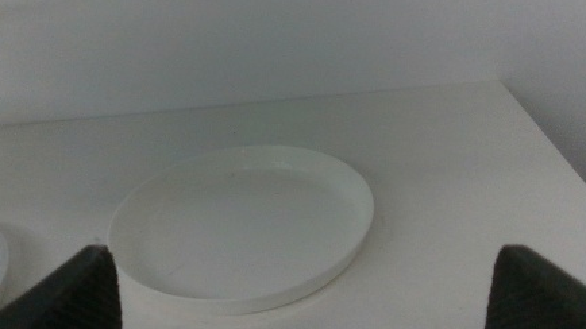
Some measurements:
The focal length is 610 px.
Query: How far left or right of the fingertips is the shallow round white bowl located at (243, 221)?
a) left: 0.026 m
b) right: 0.026 m
Result: a) left: 0.026 m
Query: Moving forward 0.16 m along where it's aimed, does the hand stay short of the shallow round white bowl?
a) Yes
b) No
Result: a) Yes
